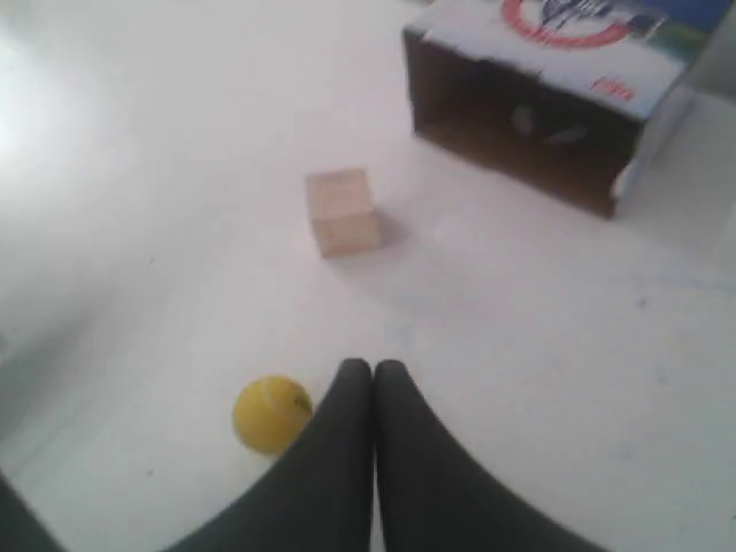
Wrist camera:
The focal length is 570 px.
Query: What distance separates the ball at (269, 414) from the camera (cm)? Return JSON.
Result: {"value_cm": 42.7}
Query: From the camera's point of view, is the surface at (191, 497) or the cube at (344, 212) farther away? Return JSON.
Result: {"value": "cube at (344, 212)"}
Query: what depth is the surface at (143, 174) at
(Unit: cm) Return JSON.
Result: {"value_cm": 64.1}
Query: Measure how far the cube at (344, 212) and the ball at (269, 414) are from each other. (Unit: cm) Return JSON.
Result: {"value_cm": 18.7}
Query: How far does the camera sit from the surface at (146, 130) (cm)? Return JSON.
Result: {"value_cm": 68.4}
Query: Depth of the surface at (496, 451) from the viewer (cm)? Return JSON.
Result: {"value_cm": 43.5}
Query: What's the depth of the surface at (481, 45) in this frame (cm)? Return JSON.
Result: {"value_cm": 50.2}
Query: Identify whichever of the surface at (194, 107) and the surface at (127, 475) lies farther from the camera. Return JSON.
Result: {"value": "surface at (194, 107)"}
